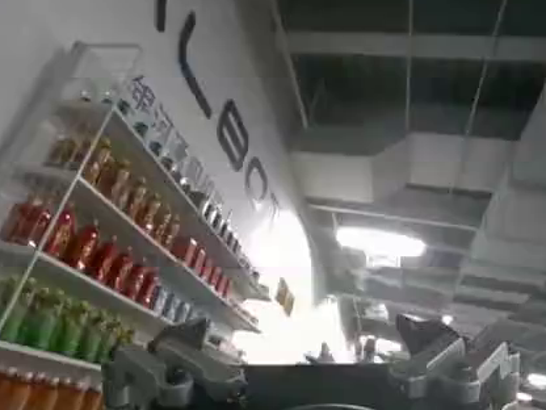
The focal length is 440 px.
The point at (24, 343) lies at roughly 1.63m from the camera.
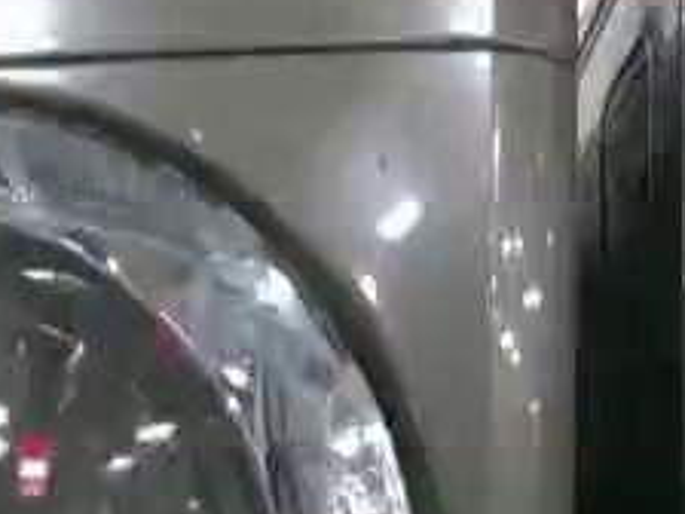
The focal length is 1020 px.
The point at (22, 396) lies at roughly 0.57m from the camera.
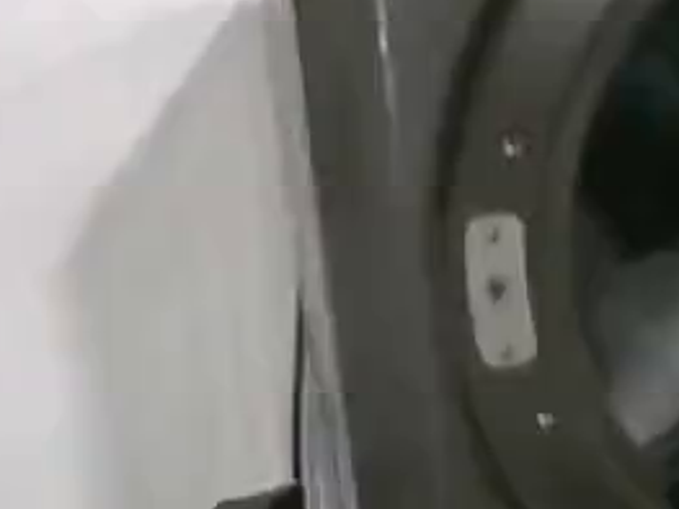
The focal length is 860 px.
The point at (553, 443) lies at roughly 0.47m from the camera.
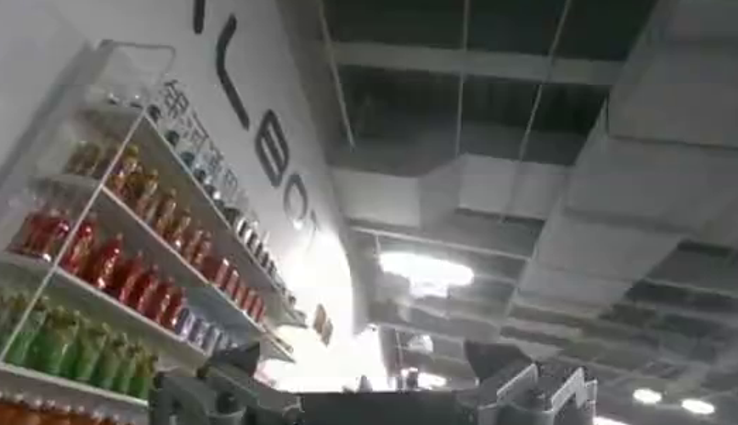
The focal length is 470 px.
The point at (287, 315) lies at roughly 3.81m from the camera.
